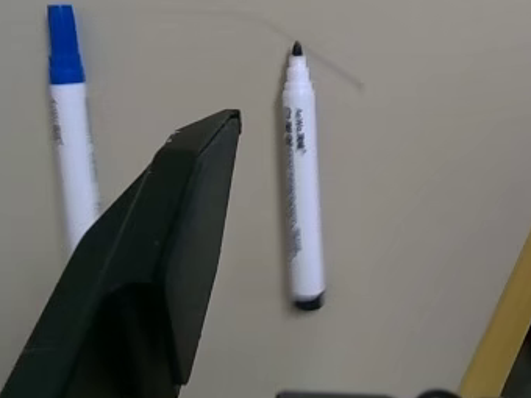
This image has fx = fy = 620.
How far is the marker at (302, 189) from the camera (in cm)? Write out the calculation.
Actual span ≈ 12.2 cm
Endpoints: (295, 44), (309, 309)
Span in the image = √((309 − 295)² + (309 − 44)²) = 265 px
Depth = focal length × actual span / span in the image = 620 × 12.2 / 265 = 28.5 cm
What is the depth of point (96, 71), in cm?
26.9
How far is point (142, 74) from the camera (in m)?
0.271
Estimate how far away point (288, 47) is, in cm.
27.6
